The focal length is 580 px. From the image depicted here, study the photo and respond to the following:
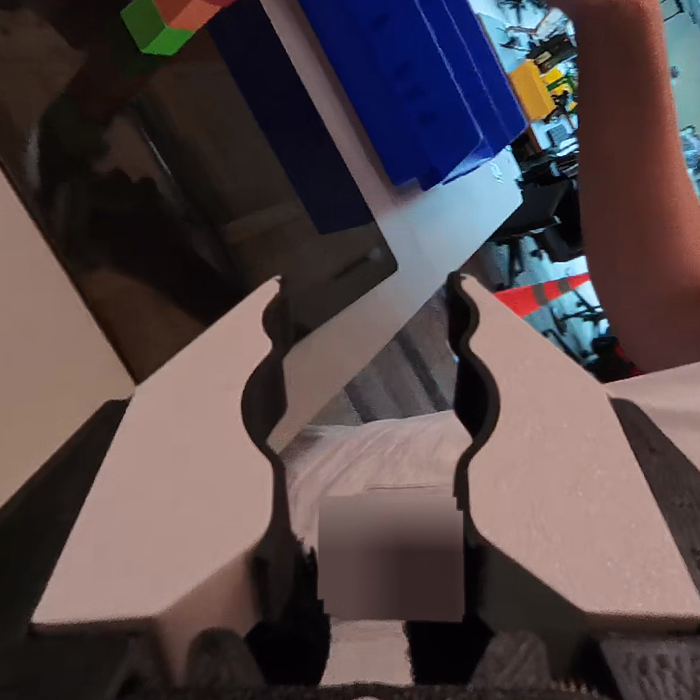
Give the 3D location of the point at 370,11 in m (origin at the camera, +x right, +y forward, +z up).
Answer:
(0.019, 0.500, 0.301)

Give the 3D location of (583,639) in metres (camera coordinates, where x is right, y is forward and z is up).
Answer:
(0.026, 0.063, -0.031)

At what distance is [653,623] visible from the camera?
62 millimetres

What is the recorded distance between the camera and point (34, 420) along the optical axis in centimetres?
23.8

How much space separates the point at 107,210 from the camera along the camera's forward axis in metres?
0.295

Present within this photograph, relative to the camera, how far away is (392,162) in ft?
1.806

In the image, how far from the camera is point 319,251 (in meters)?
0.426

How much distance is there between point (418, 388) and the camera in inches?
101.17

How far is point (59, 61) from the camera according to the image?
0.302 meters

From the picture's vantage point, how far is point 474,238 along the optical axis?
2.267 ft

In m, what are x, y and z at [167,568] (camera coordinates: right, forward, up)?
(-0.021, 0.069, -0.025)

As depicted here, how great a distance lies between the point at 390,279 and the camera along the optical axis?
19.51 inches
